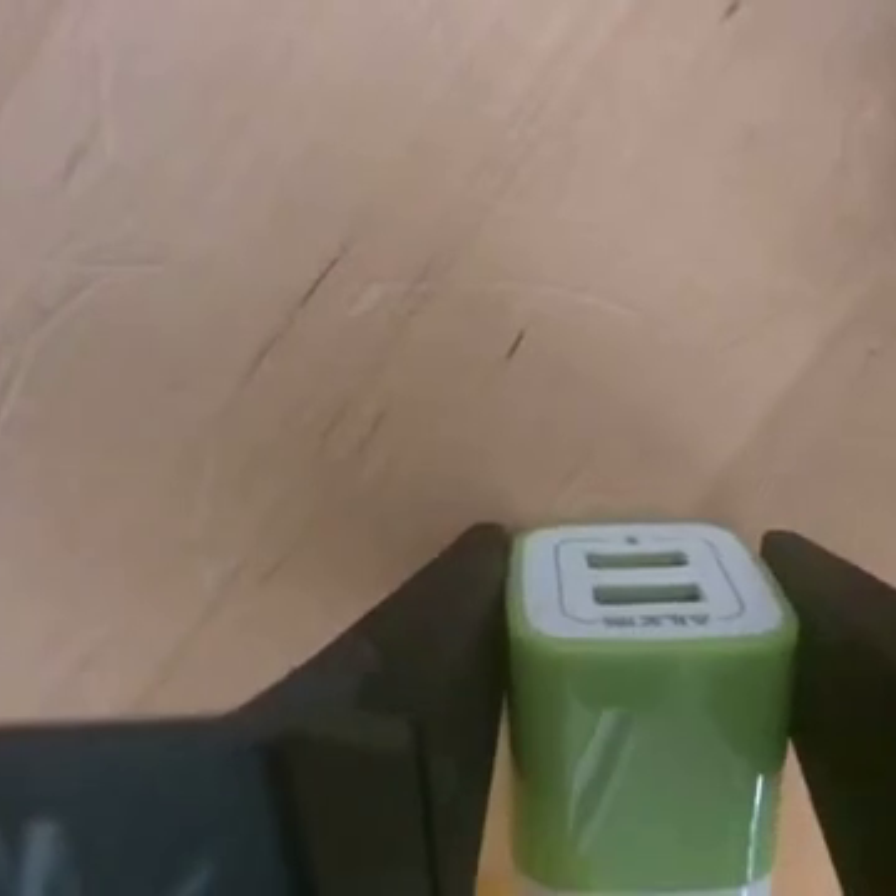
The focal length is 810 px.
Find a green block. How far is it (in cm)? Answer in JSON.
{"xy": [648, 611], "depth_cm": 8.4}
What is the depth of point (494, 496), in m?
0.102
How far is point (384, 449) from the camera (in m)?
0.097
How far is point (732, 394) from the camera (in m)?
0.104
